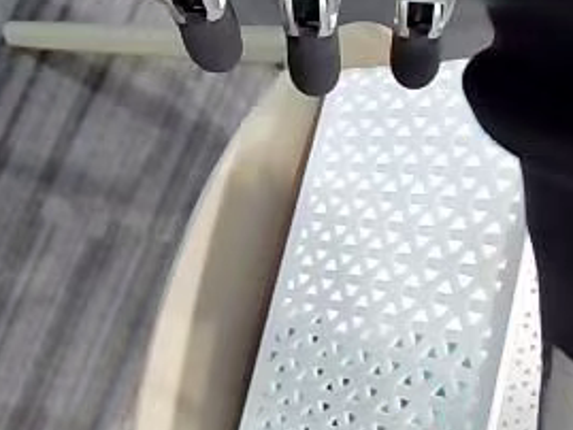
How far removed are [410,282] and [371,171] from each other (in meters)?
0.056

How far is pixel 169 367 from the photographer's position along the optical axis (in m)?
0.303

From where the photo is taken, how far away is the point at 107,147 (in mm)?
738

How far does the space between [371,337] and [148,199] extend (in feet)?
1.813

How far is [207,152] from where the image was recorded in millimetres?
842

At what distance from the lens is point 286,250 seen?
0.319 m

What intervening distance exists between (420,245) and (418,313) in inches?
1.12

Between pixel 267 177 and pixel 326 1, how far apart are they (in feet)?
0.527

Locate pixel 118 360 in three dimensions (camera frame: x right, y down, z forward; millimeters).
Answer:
(-192, 169, 794)

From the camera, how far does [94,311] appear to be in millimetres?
759

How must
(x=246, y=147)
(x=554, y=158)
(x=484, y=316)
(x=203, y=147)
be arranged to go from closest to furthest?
(x=554, y=158) → (x=484, y=316) → (x=246, y=147) → (x=203, y=147)

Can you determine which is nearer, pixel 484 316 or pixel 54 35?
pixel 484 316

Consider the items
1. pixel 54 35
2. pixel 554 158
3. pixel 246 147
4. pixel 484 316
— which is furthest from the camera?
pixel 54 35

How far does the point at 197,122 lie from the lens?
82.3cm

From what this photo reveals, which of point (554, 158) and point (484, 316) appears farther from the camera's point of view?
point (484, 316)

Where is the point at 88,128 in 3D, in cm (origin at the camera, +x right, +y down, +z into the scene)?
(-20.8, -9.3, 72.1)

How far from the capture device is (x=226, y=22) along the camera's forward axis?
0.172 metres

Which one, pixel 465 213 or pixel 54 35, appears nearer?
pixel 465 213

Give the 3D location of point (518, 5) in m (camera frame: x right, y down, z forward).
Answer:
(0.022, -0.020, 0.059)

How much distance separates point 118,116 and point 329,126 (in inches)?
18.85

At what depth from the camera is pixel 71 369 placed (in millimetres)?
750

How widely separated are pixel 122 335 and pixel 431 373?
594 millimetres

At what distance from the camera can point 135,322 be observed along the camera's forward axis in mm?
800
